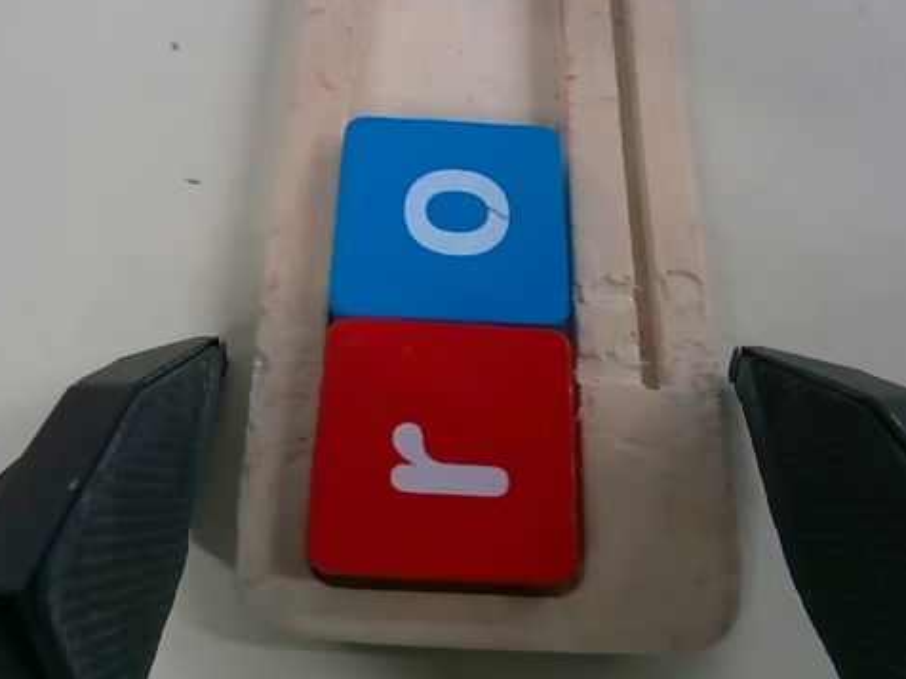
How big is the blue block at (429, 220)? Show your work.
True size ≈ 3.1 cm
Edges: (338, 216), (566, 226)
Size in pixels = √((566 - 338)² + (226 - 216)²) = 228 px
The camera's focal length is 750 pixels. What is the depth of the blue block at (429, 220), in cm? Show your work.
Depth = focal length × true size / size in pixels = 750 × 3.1 / 228 = 10.2 cm
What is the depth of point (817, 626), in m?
0.080
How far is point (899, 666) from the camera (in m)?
0.068
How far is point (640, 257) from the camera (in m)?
0.106
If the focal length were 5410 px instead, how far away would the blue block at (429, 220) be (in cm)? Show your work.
Depth = focal length × true size / size in pixels = 5410 × 3.1 / 228 = 73.6 cm
